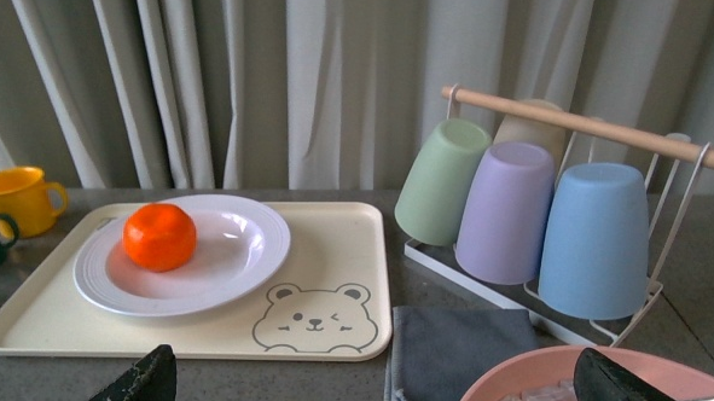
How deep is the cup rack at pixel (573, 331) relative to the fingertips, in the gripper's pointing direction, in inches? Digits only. 10.3
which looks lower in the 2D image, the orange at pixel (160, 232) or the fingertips the fingertips
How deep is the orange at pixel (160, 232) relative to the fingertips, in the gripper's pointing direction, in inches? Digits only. 14.0
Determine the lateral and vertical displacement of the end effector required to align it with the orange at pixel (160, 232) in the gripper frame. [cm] 18.7 left; 15.5 down
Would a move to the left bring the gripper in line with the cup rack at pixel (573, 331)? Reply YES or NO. NO
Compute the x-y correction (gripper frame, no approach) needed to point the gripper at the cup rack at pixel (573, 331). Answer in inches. 8.0 right; 8.1 down
